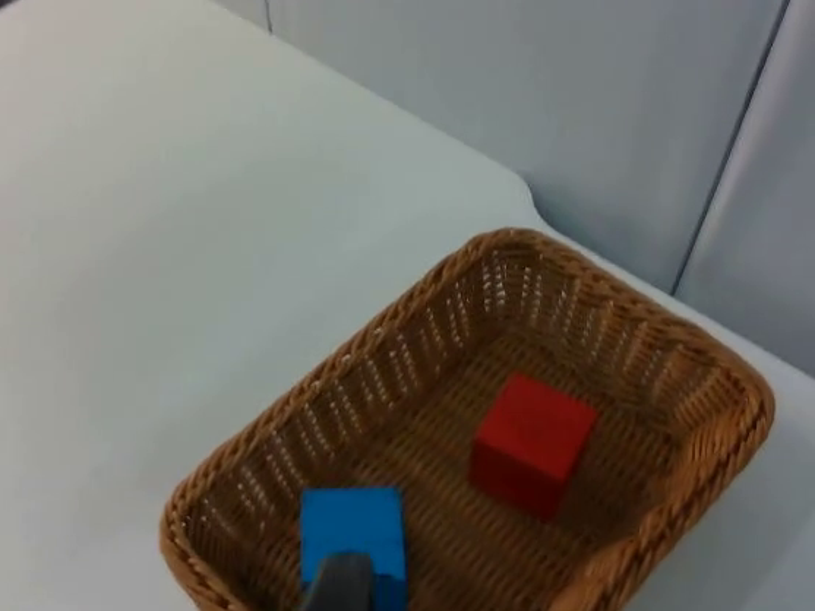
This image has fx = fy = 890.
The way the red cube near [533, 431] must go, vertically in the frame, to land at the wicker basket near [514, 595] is down.
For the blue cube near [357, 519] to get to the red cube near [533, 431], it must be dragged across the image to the right.
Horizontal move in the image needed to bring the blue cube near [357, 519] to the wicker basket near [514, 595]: right.
